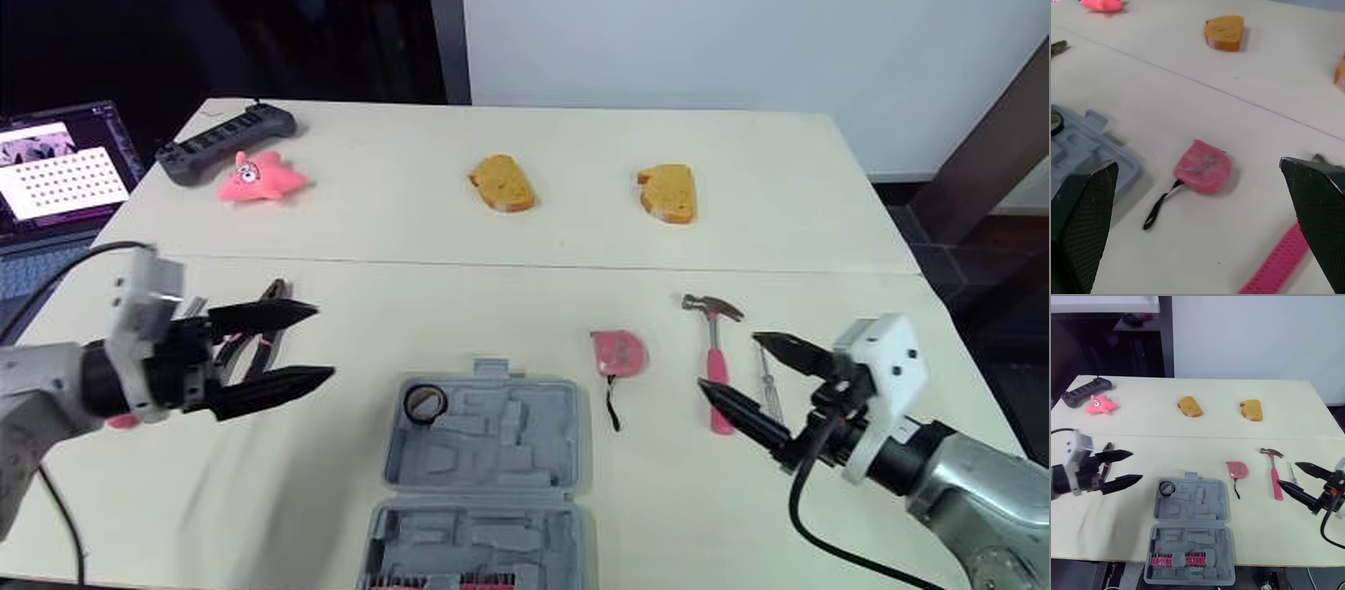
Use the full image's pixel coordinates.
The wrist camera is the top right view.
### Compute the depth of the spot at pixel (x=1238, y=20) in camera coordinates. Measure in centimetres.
About 50.9 centimetres.

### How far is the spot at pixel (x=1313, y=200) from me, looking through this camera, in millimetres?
Its depth is about 81 millimetres.

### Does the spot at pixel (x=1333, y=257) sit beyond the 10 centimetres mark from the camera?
No

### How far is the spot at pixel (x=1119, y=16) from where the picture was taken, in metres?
Its depth is about 0.612 metres.

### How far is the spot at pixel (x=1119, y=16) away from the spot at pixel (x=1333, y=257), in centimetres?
roughly 70.2 centimetres

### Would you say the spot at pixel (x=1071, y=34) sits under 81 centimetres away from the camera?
Yes

